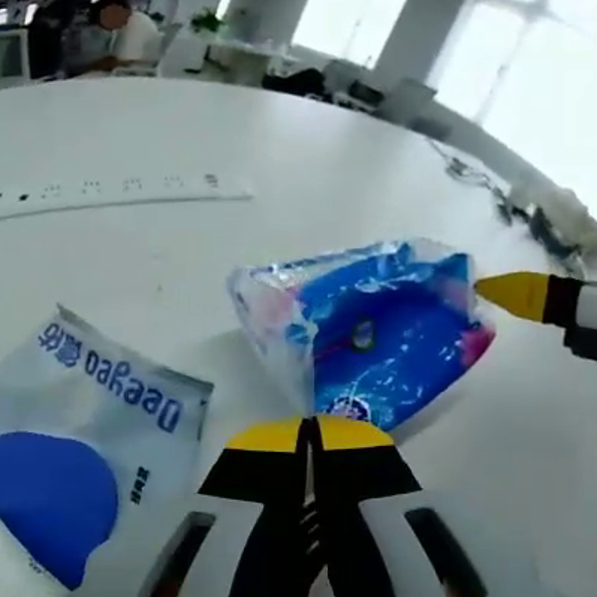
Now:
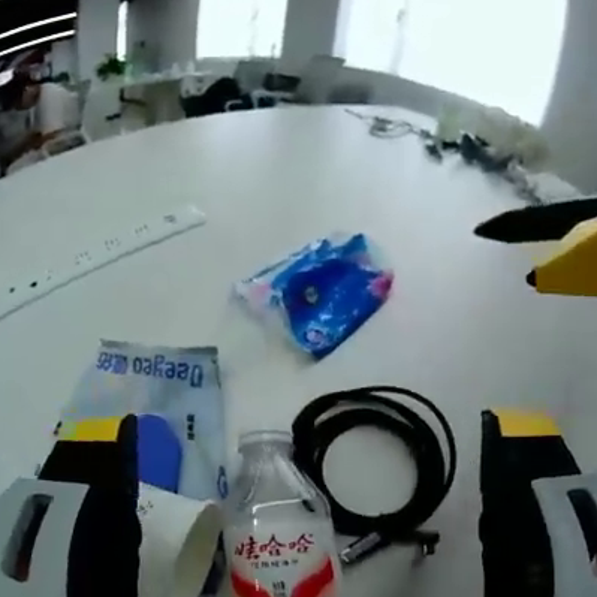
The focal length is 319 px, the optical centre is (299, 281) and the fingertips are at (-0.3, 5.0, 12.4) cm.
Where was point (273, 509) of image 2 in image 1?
out of view
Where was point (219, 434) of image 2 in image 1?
[176, 510]
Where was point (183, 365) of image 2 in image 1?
[154, 392]
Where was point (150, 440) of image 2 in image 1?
[73, 481]
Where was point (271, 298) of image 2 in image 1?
[292, 327]
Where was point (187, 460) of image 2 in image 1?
[118, 529]
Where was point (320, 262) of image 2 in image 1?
[393, 283]
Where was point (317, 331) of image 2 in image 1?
[356, 404]
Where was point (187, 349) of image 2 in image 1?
[173, 373]
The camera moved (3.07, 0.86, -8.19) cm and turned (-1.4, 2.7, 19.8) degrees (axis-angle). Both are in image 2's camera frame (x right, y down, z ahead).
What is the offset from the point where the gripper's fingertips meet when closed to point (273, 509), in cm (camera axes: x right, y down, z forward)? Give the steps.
Same point in image 1: out of view, so can't triangulate
Estimated depth: about 11.7 cm
Right of the camera: about -1.2 cm
Down from the camera: about 10.3 cm
From the fingertips = (right, down, depth) - fingertips = (-1.2, 10.3, 11.7) - (-0.3, 5.0, 12.4) = (-0.9, 5.3, -0.7) cm
Would closing now pinch that exact spot? no
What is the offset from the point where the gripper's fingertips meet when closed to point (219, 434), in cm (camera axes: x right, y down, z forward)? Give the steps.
Same point in image 1: (176, 510)
Lens distortion: too large to triangulate
Estimated depth: about 18.6 cm
Right of the camera: about -5.3 cm
Down from the camera: about 10.0 cm
From the fingertips = (right, down, depth) - fingertips = (-5.3, 10.0, 18.6) - (-0.3, 5.0, 12.4) = (-5.0, 5.0, 6.2) cm
Would closing now pinch that exact spot? no
